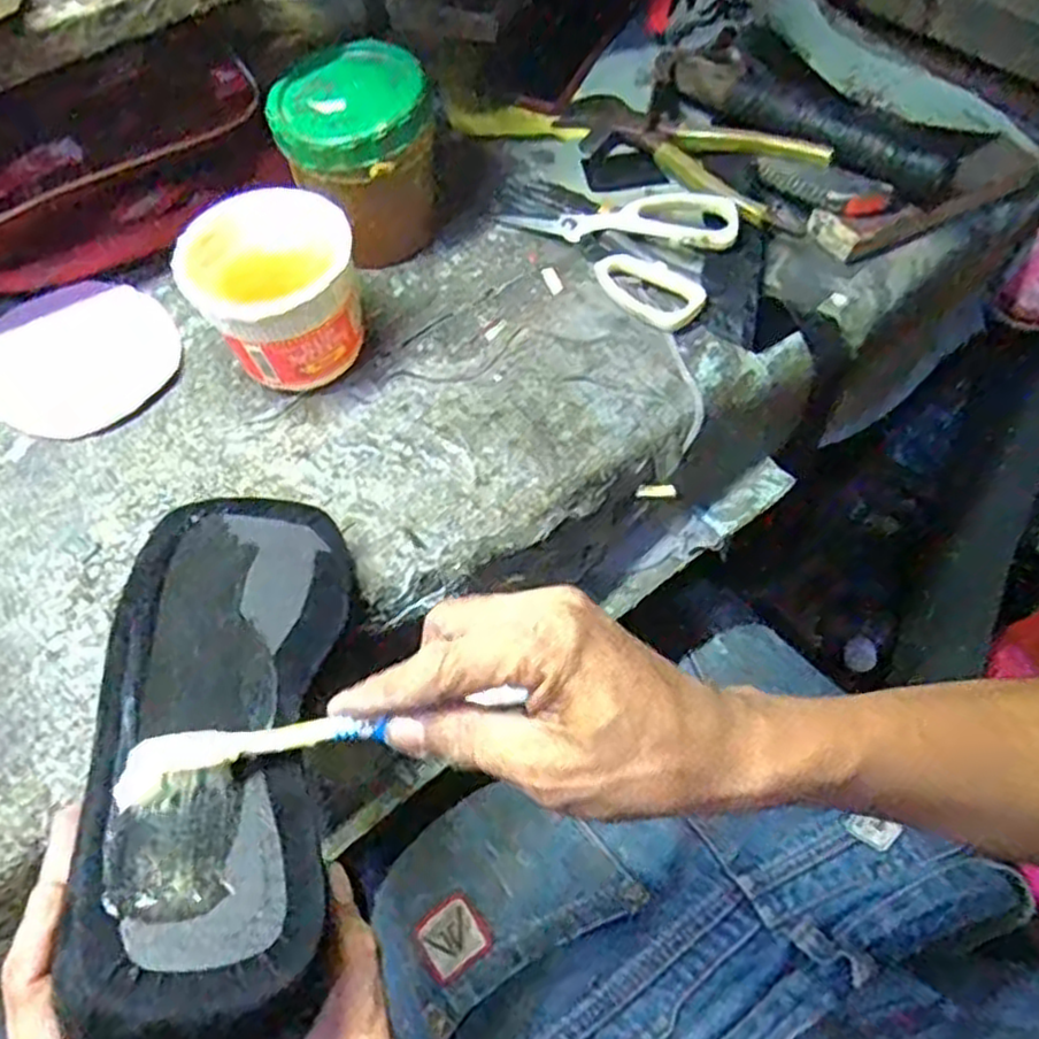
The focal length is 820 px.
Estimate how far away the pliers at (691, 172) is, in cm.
57.0
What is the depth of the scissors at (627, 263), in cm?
54.3
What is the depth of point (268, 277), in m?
0.43
